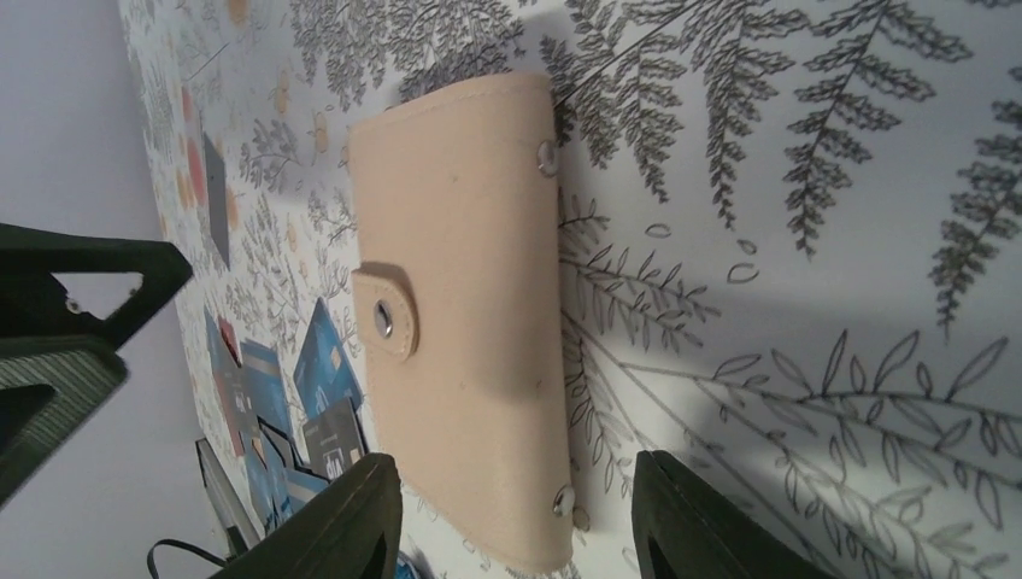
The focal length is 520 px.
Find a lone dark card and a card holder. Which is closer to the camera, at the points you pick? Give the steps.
Lone dark card: at (215, 199), depth ≈ 36.9 cm
Card holder: at (464, 314), depth ≈ 11.1 cm
Comparison: 11.1 < 36.9
Answer: card holder
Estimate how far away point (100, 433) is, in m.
0.67
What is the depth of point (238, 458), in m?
0.51
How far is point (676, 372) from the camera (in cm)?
9.5
